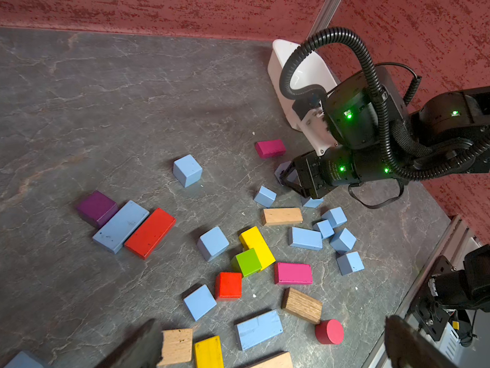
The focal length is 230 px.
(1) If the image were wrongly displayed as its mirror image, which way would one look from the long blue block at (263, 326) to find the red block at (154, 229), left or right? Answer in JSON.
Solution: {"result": "right"}
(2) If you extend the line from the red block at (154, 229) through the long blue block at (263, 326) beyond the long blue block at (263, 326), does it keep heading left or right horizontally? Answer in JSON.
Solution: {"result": "right"}
